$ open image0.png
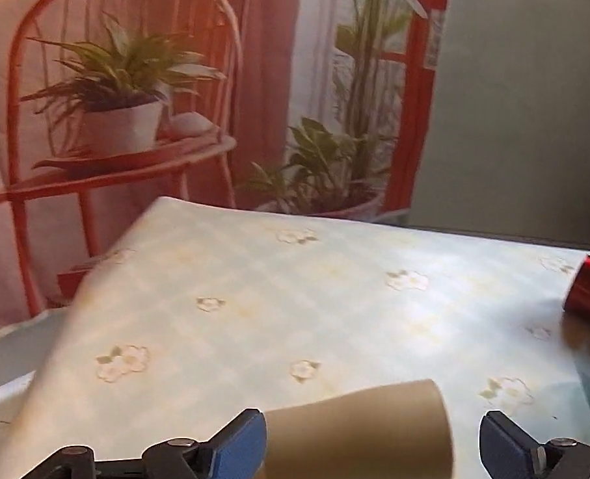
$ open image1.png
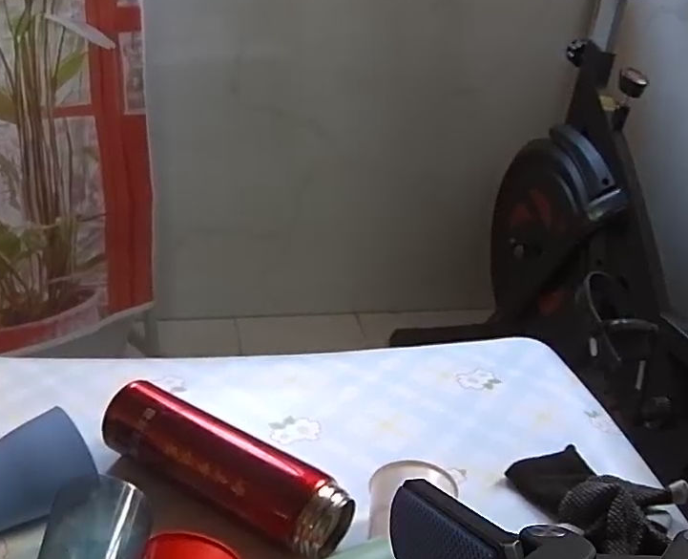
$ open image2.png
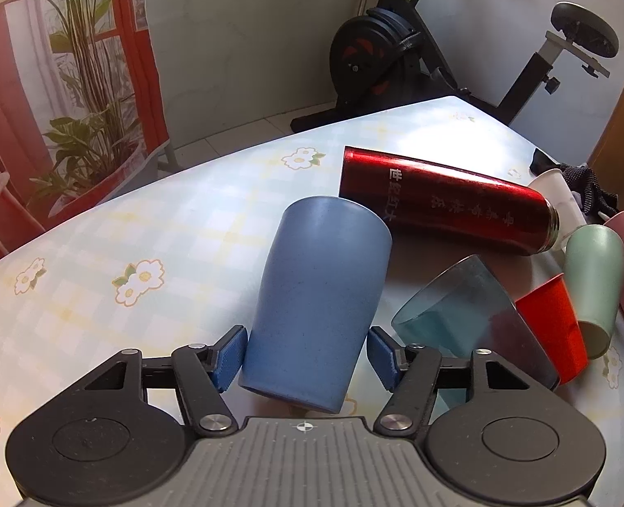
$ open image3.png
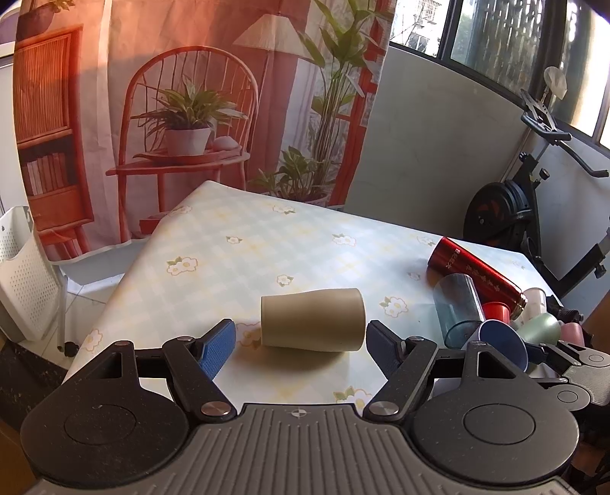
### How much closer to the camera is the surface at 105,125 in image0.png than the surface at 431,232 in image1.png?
0.956 m

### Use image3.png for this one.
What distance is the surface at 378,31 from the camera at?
Roughly 0.786 m

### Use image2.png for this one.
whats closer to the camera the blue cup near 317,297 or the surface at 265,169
The blue cup near 317,297

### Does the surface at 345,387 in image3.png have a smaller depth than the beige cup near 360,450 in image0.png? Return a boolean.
False

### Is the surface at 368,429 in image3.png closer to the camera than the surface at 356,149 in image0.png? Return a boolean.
True

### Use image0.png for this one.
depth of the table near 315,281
Roughly 0.468 m

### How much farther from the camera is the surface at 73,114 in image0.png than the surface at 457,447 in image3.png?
0.685 m

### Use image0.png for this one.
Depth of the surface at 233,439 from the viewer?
Roughly 0.114 m

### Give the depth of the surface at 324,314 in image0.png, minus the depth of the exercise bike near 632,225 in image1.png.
-0.729 m

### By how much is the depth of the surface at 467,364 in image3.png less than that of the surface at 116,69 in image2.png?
0.469 m

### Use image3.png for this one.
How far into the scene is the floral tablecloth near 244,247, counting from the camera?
Roughly 0.434 m

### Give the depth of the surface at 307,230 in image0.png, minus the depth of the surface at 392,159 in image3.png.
-0.855 m

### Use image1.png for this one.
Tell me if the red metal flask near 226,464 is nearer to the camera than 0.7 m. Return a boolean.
True

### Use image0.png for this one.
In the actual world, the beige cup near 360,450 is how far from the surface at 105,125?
Roughly 0.708 m

